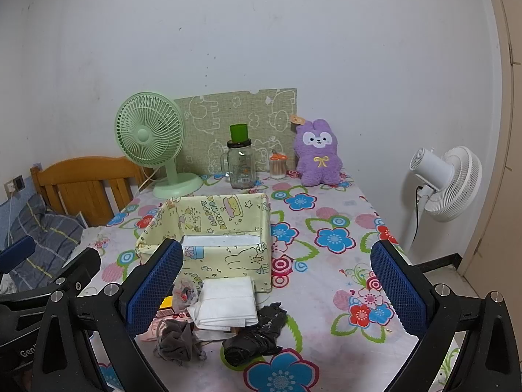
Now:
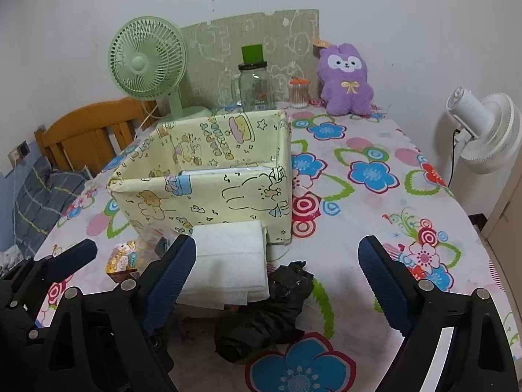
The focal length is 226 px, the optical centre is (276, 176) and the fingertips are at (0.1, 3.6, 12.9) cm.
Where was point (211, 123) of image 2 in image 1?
[209, 201]
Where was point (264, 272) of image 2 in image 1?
[255, 308]
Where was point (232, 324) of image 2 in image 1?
[236, 339]
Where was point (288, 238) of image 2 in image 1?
[269, 288]
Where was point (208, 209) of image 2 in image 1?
[214, 268]
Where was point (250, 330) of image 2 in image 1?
[248, 341]
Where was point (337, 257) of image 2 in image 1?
[304, 301]
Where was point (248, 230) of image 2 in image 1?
[243, 283]
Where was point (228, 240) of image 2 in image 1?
[230, 289]
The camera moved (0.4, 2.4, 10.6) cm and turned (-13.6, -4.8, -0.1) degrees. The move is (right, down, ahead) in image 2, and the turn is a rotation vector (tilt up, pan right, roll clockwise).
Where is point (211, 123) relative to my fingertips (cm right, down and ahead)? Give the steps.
Same point in image 1: (209, 201)
Lens distortion: too large to triangulate
Estimated depth ≈ 30.9 cm
Right of the camera ≈ -9.4 cm
Down from the camera ≈ -7.7 cm
Offset = (right, down, depth) − fingertips = (-9.4, -7.7, 30.9) − (0.1, 3.6, 12.9) = (-9.5, -11.3, 18.0) cm
Would the fingertips close on that exact spot? no
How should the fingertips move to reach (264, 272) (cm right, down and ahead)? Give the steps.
Same point in image 1: (255, 308)
Lens distortion: too large to triangulate
Estimated depth ≈ 14.9 cm
Right of the camera ≈ -0.9 cm
Down from the camera ≈ 6.7 cm
Offset = (right, down, depth) − fingertips = (-0.9, 6.7, 14.9) − (0.1, 3.6, 12.9) = (-1.0, 3.1, 2.0) cm
Would the fingertips close on that exact spot? no
